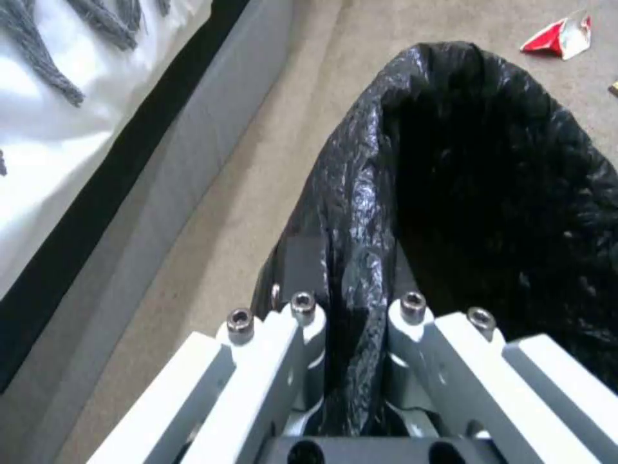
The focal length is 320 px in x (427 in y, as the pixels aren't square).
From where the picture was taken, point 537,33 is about 0.859 meters away.
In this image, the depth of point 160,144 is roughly 0.567 meters.
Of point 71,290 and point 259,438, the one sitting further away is point 71,290.
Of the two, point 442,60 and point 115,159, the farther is point 115,159.
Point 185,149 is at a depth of 0.641 meters.
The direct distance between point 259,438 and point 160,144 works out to 0.583 meters.
